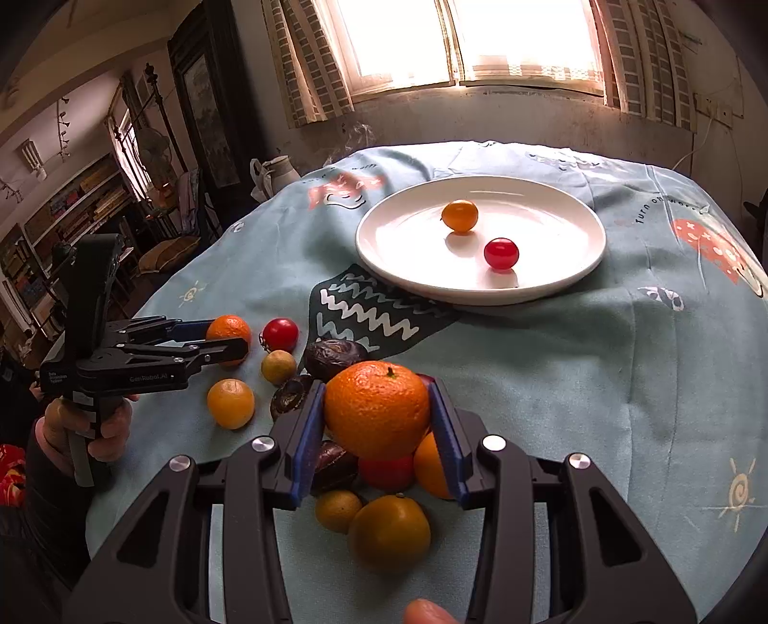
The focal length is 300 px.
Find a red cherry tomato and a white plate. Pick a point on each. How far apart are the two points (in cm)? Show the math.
Red cherry tomato: pixel (500, 252), depth ≈ 23.2 cm
White plate: pixel (552, 283), depth ≈ 17.7 cm
Offset in the image plane ≈ 3.5 cm
Depth offset = 23.2 - 17.7 = 5.5 cm
Straight-line distance = sqrt(offset in the image plane^2 + depth offset^2) = sqrt(3.5^2 + 5.5^2) = 6.5 cm
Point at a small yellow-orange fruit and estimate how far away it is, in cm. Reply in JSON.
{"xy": [459, 216], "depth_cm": 28.9}
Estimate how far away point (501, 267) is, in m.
0.237
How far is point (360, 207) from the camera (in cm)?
39.8
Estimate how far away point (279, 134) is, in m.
1.344
